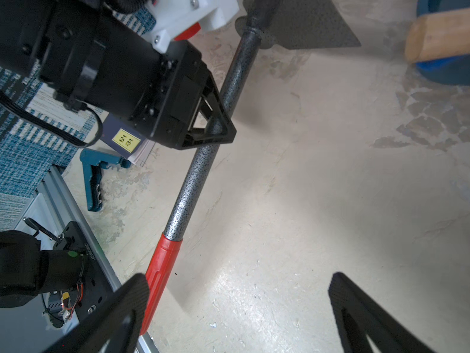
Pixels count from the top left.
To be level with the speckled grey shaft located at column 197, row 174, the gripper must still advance 0.128m.
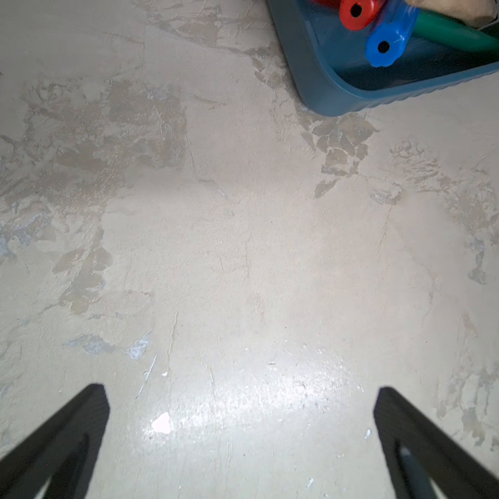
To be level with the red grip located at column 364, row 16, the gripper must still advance 0.176m.
